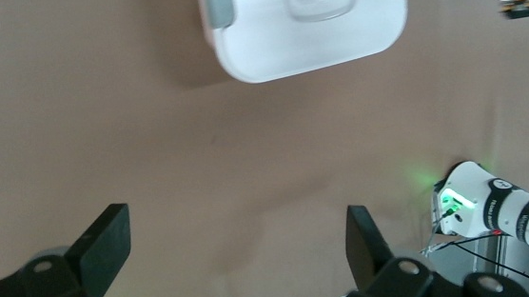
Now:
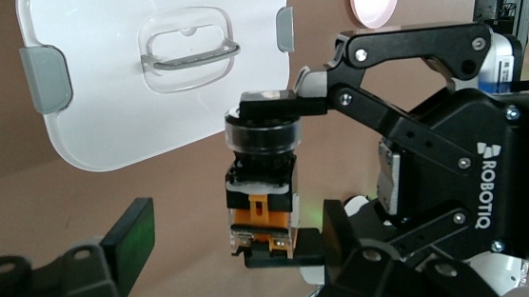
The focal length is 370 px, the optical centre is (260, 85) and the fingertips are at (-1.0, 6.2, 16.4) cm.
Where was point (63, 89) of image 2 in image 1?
[231, 9]
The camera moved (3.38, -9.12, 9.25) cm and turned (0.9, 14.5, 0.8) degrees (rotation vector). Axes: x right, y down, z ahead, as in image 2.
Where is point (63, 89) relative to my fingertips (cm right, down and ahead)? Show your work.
Same point in image 1: (231, 9)
Lens distortion: small
Without the rotation = (231, 9) rotated by (-0.9, -14.5, -0.8) degrees = (132, 12)
Shift in y = 12 - 89 = -77 px
Pixels from centre = 12 - 85 = -73 px
Depth = (focal length * move down - pixels from centre * move ahead) / shift = (370 * (-9.12) - (-73) * 9.25) / (-77) = (-3374.4 - (-675.25)) / (-77) = -2699.15 / (-77) = 35.1 cm
Right of the camera ≈ -18.9 cm
Down from the camera ≈ 0.3 cm
Offset = (right, down, depth) - fingertips = (-18.9, 0.3, 35.1) - (-1.0, 6.2, 16.4) = (-17.9, -5.9, 18.7) cm
Would closing now pinch that exact spot? no
